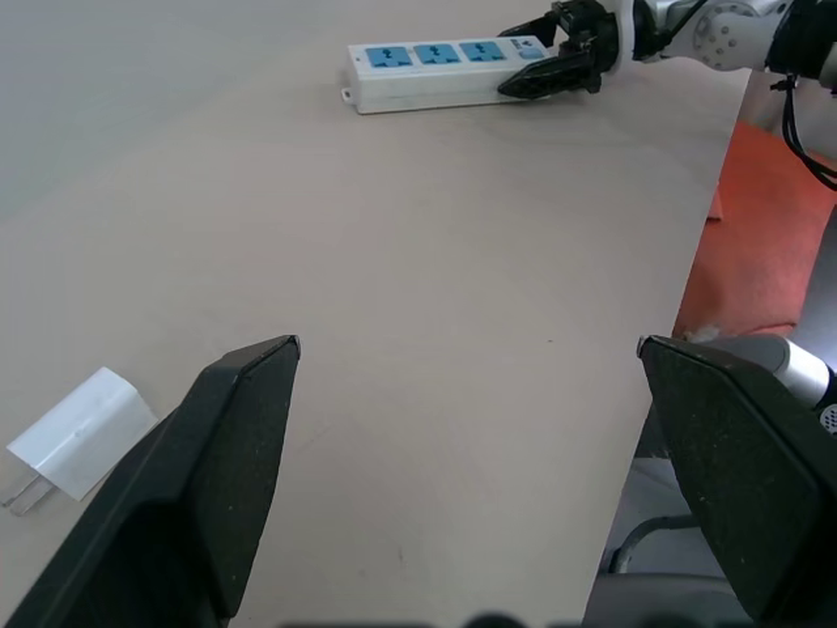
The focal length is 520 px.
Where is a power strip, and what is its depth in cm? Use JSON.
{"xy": [420, 75], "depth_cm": 40.4}
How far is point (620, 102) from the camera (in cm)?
45.3
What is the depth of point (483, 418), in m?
0.264
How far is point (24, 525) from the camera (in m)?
0.220
